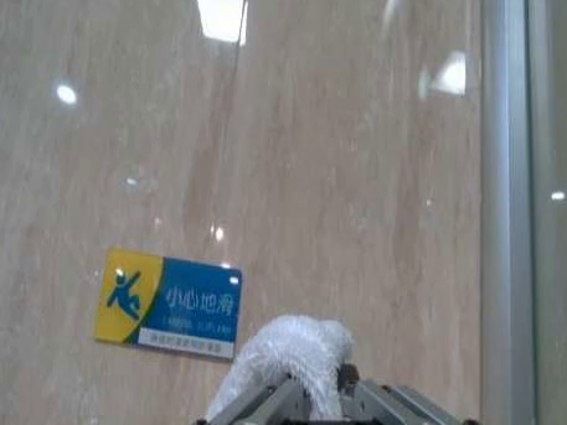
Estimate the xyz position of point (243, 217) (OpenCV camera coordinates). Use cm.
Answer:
(-3.6, 0.3, 38.1)

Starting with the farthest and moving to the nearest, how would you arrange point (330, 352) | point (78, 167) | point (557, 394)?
point (78, 167) > point (557, 394) > point (330, 352)

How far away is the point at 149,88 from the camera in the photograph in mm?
404

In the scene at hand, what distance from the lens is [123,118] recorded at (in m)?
0.395

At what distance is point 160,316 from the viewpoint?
356 mm

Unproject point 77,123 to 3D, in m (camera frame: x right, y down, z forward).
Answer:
(-0.191, -0.062, 0.392)

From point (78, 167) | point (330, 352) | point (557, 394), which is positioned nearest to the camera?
point (330, 352)

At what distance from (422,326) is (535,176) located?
148 millimetres

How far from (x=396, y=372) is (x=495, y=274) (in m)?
0.115

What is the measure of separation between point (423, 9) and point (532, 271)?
0.778ft

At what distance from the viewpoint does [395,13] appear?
17.34 inches

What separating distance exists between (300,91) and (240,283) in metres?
0.157

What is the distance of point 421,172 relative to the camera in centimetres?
40.2

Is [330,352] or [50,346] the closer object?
[330,352]

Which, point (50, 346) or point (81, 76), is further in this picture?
point (81, 76)

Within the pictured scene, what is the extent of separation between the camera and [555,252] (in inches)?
14.07

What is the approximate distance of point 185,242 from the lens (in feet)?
1.222

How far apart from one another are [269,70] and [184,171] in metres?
0.115

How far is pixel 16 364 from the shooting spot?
342mm

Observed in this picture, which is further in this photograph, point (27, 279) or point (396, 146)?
point (396, 146)

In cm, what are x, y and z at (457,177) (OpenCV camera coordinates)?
(17.6, -2.7, 40.4)

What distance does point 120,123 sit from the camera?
0.394 m

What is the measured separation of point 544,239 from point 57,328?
429 millimetres
